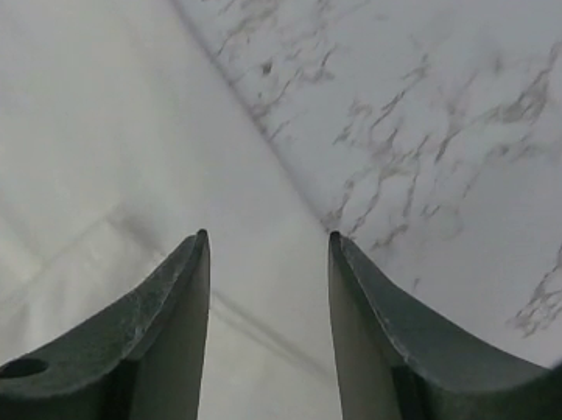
**Question:** If you stretched a string from the surface at (480,195) straight to the surface at (321,245), how long would it be (mm)?
**Answer:** 71 mm

**Question:** I want to know how far the surface at (480,195) is from the camera. Measure in mm.
**Answer:** 258 mm

**Question:** What's the camera's distance to the surface at (542,143) (mm)?
**Answer:** 260 mm

**Question:** So how far away from us is the surface at (242,120) in this picture (mm)?
**Answer:** 240 mm

